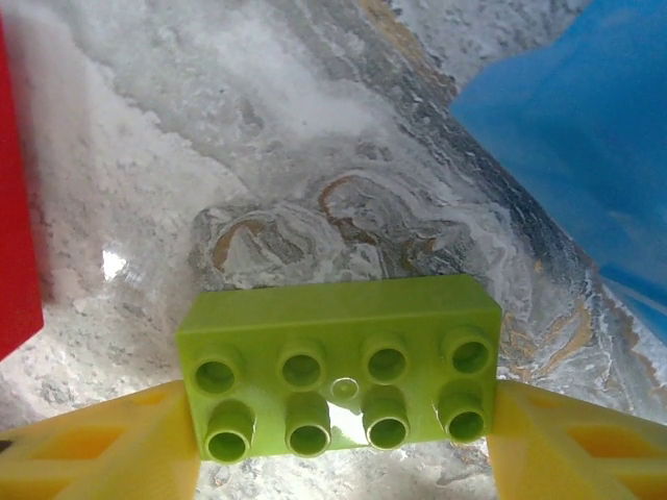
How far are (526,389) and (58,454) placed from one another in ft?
0.283

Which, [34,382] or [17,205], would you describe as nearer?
[17,205]

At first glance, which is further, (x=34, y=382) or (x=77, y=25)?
(x=34, y=382)

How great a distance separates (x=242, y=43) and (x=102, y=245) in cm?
5.3

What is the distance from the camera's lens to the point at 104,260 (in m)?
0.091

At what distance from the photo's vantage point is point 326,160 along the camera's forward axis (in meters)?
0.087

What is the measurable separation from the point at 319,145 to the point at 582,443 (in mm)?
73

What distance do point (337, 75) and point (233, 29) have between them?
0.022m

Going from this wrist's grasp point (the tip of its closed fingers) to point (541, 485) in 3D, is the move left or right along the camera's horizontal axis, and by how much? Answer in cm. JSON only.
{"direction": "right", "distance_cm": 3.3}

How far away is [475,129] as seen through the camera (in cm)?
8.5

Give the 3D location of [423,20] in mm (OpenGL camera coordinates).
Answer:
(17, 46, -80)

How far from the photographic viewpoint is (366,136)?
3.40 inches

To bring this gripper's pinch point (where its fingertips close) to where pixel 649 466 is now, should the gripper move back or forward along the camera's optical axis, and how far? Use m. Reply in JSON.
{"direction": "back", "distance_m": 0.036}

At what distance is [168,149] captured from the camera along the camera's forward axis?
8.4 centimetres

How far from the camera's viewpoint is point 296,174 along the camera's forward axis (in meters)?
0.088

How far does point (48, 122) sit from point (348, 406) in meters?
0.084

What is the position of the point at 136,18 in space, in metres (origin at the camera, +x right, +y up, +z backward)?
(-0.039, 0.044, -0.077)

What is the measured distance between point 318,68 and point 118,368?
8.4 centimetres

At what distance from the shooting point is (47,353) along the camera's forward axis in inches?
3.80

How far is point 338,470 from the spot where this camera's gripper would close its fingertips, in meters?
0.033

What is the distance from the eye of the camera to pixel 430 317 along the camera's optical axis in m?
0.080

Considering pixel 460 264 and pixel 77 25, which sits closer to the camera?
pixel 77 25

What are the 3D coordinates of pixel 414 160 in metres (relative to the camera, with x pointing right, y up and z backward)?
(0.016, 0.019, -0.089)

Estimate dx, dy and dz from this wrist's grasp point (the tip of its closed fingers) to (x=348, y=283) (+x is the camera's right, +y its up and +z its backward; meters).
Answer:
(0.001, 0.027, -0.002)

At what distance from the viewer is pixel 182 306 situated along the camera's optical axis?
9.5 cm
